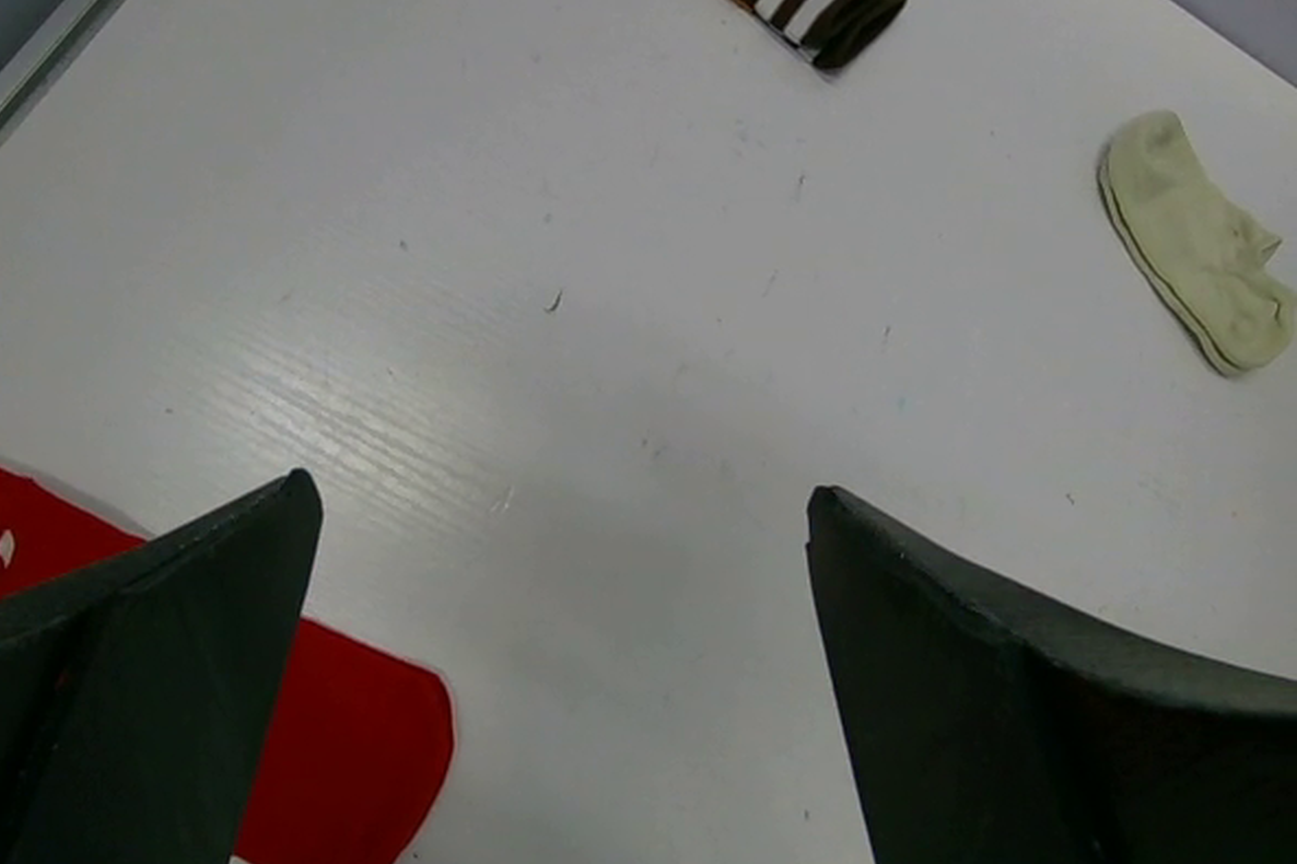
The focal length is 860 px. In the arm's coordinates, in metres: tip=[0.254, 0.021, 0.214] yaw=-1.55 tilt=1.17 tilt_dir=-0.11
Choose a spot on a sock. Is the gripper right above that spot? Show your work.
Sock: at (357, 755)
Where the gripper would land: (431, 572)
Error right in the image ≈ -0.022 m
Error up in the image ≈ -0.068 m
Image right, in the arm's axes = (cos(yaw), sin(yaw)) = (cos(-1.55), sin(-1.55)) = (0.021, -1.000)
Image up, in the arm's axes = (-sin(yaw), cos(yaw)) = (1.000, 0.021)
Move = error right * image right + error up * image up = -0.022 * (0.021, -1.000) + (-0.068) * (1.000, 0.021) = (-0.068, 0.021) m
New position = tip + move = (0.254, 0.021) + (-0.068, 0.021) = (0.186, 0.042) m
Length of the move = sqrt((-0.068)^2 + 0.021^2) = 0.071 m
Lined up (within 0.02 m)? 0.071 >= 0.02, so no
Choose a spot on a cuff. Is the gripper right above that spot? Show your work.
Cuff: at (827, 5)
Where the gripper would land: (431, 572)
Error right in the image ≈ 0.184 m
Error up in the image ≈ 0.293 m
Image right, in the arm's axes = (cos(yaw), sin(yaw)) = (cos(-1.55), sin(-1.55)) = (0.021, -1.000)
Image up, in the arm's axes = (-sin(yaw), cos(yaw)) = (1.000, 0.021)
Move = error right * image right + error up * image up = 0.184 * (0.021, -1.000) + 0.293 * (1.000, 0.021) = (0.297, -0.178) m
New position = tip + move = (0.254, 0.021) + (0.297, -0.178) = (0.551, -0.157) m
Length of the move = sqrt(0.297^2 + (-0.178)^2) = 0.346 m
Lined up (within 0.02 m)? 0.346 >= 0.02, so no
